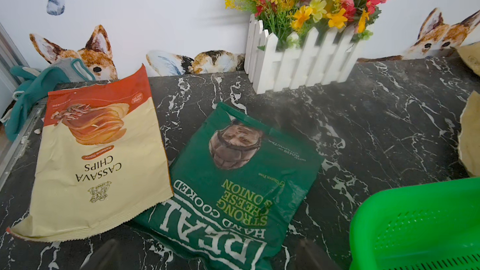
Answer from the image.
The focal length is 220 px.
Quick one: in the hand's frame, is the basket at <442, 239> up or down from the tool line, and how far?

The up/down offset of the basket at <442, 239> from the tool axis, in the gripper frame, is 13.0 cm down.

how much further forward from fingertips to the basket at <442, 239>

Only counting the approach direction, the basket at <442, 239> is forward of the fingertip plane by 10.6 cm.

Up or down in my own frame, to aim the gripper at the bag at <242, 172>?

In gripper coordinates, the vertical direction toward the bag at <242, 172> is down.

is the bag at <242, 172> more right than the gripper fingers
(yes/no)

yes

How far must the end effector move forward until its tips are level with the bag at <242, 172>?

Moving straight along its axis, the tool tip reaches the level of the bag at <242, 172> after 18.1 cm.

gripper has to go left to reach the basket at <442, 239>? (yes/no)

no

